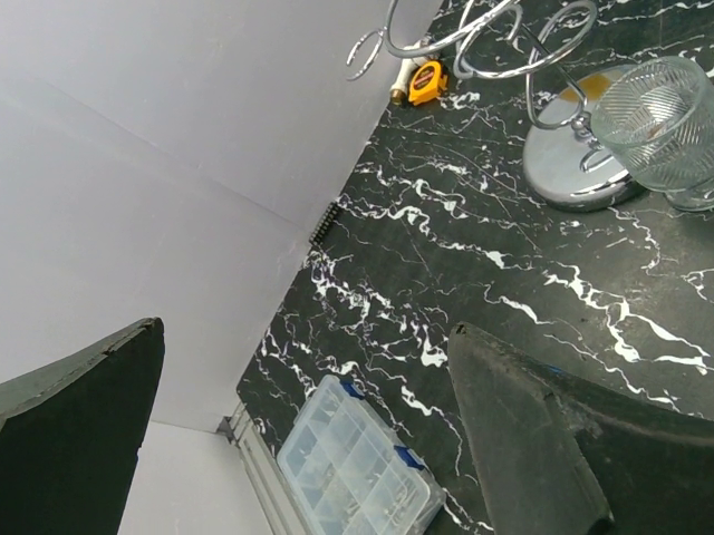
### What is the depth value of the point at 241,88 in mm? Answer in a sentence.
I'd estimate 689 mm.

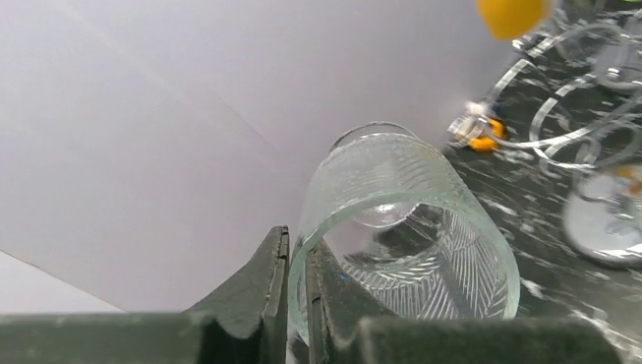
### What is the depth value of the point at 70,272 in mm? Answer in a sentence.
I'd estimate 725 mm.

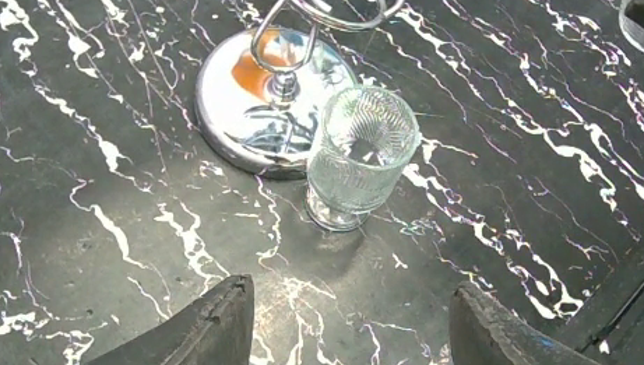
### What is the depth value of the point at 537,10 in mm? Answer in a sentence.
I'd estimate 661 mm.

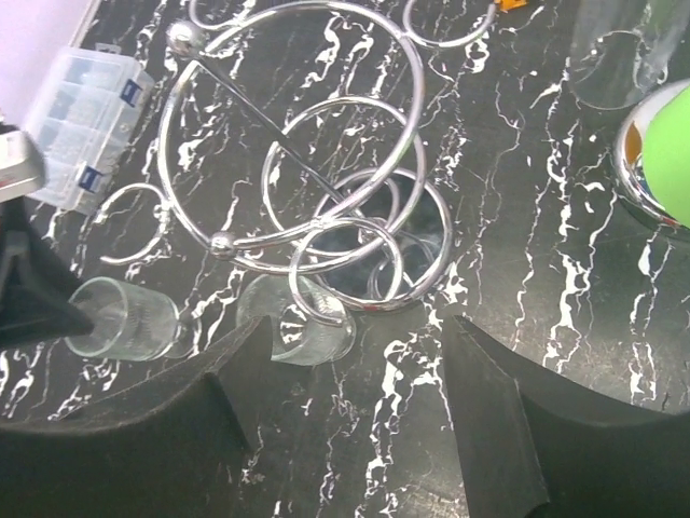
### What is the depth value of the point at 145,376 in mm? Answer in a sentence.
I'd estimate 505 mm.

